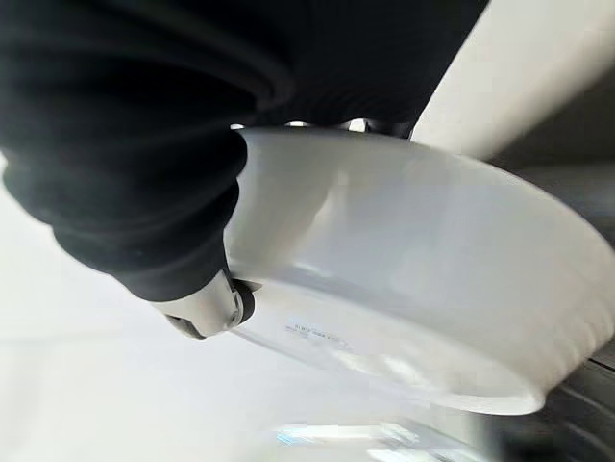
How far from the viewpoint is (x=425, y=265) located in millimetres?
80

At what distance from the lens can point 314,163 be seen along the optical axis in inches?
3.32

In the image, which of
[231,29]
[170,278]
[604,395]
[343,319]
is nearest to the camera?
[231,29]

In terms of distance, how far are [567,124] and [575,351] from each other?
17.3 centimetres

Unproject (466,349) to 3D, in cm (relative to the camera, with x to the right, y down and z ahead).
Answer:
(4.9, 2.9, 8.5)

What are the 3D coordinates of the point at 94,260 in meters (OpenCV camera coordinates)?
(-0.040, 0.003, 0.062)

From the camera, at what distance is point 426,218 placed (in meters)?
0.08

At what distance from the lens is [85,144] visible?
0.04m

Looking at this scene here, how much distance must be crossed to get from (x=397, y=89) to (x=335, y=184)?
0.03 meters

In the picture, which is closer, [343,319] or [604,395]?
[343,319]

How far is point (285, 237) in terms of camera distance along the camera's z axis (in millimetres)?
90

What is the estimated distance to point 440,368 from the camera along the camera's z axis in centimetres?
13.7

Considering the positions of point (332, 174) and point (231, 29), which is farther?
point (332, 174)

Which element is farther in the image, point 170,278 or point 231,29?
point 170,278

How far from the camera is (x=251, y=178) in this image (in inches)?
3.63

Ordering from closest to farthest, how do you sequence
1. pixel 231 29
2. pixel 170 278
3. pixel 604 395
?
pixel 231 29
pixel 170 278
pixel 604 395

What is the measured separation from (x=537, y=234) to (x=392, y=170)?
4.3 centimetres

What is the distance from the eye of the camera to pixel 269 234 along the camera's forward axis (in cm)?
9.2

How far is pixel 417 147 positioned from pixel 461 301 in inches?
1.66

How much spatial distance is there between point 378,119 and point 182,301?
0.07 m

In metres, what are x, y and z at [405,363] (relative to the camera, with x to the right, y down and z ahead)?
(0.057, 0.059, 0.153)

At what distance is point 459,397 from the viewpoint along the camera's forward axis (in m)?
0.17

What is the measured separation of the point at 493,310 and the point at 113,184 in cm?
9.4
